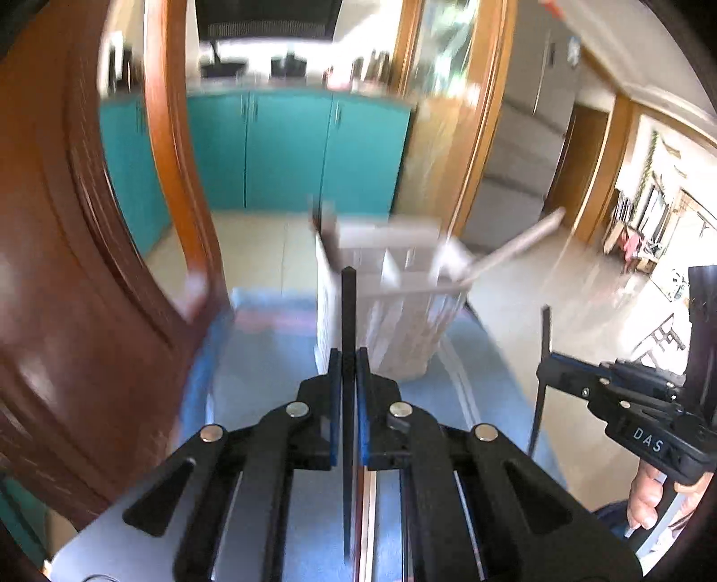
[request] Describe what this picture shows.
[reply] A wide-angle view from a gripper shows a thin black stick between its jaws, a white slotted container on a blue surface, a second gripper held by a hand at the right, and teal cabinets in the background.
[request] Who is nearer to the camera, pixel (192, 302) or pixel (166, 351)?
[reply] pixel (166, 351)
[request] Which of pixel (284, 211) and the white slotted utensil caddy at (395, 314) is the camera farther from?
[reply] pixel (284, 211)
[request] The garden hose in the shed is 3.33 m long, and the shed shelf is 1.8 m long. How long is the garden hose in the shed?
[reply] 3.33 m
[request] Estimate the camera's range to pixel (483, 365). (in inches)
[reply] 12.8
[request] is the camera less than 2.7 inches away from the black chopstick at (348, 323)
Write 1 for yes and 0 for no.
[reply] 0
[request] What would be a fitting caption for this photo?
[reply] A black gripper works near a white slotted container on a blue surface in a home.
